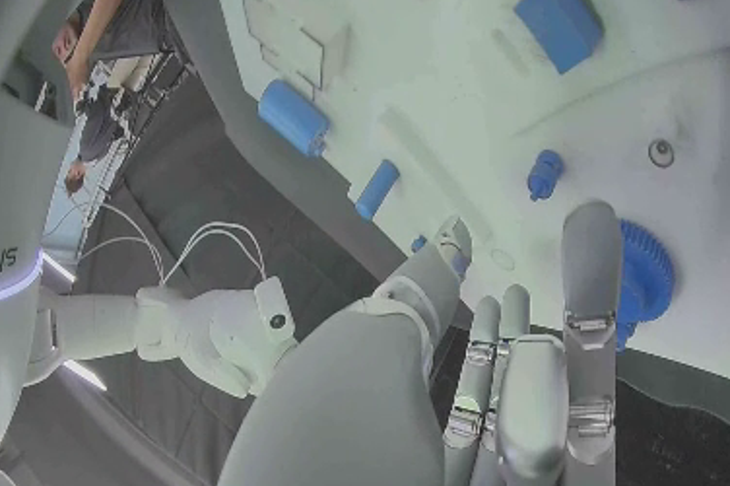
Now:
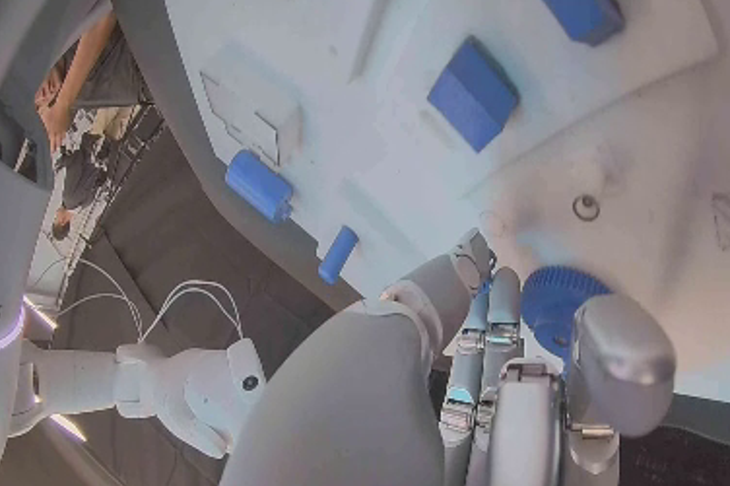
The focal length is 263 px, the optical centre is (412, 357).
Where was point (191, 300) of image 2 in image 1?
[214, 242]
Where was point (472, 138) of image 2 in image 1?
[557, 59]
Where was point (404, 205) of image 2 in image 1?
[457, 137]
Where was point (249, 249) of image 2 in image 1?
[272, 197]
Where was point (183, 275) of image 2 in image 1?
[206, 218]
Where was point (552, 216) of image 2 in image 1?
[618, 162]
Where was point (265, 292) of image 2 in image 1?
[287, 240]
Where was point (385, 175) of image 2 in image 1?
[439, 104]
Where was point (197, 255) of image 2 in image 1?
[219, 202]
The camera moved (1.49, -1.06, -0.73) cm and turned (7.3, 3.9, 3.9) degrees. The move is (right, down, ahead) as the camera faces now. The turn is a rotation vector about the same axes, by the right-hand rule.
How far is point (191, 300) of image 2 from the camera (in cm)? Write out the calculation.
Same point in image 1: (214, 242)
Lens distortion: too large to triangulate
Estimated depth ~ 103.4 cm
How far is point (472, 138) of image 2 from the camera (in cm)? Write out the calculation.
Same point in image 1: (557, 59)
Lens distortion: too large to triangulate
Estimated depth ~ 6.6 cm
